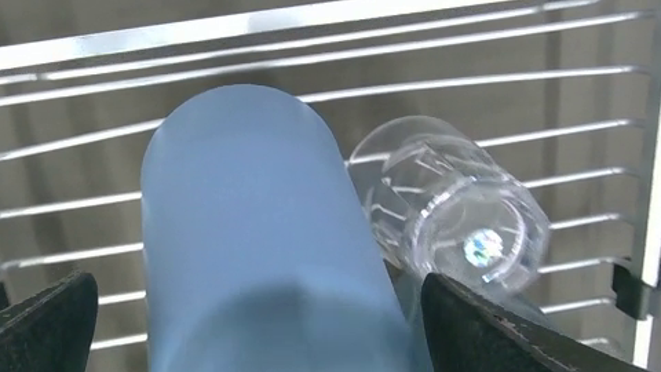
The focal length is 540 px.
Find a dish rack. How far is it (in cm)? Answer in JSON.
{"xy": [139, 65], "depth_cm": 25.7}
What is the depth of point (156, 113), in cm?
26.7
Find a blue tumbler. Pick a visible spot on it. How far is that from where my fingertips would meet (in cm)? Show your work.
Where the fingertips would meet: pixel (258, 284), depth ≈ 14.9 cm
Blue tumbler: pixel (280, 334), depth ≈ 11.2 cm
Forward = object depth − fingertip depth = 11.2 − 14.9 = -3.7 cm
Right of the fingertips ≈ 0.5 cm
Down from the fingertips ≈ 0.5 cm
Distance = √(forward² + right² + down²) = √((-3.7)² + 0.5² + 0.5²) = 3.8 cm
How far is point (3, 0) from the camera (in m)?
0.244
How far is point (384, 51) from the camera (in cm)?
26.9
